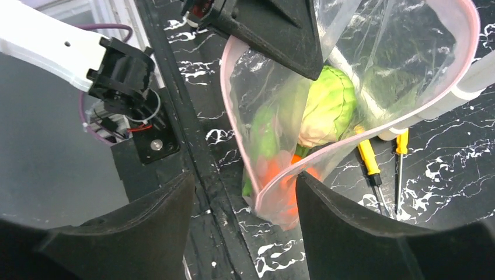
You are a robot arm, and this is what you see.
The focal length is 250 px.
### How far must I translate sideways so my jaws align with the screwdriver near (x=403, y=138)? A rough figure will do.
right: 25 centimeters

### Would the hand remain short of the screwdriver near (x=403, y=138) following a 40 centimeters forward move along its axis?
no

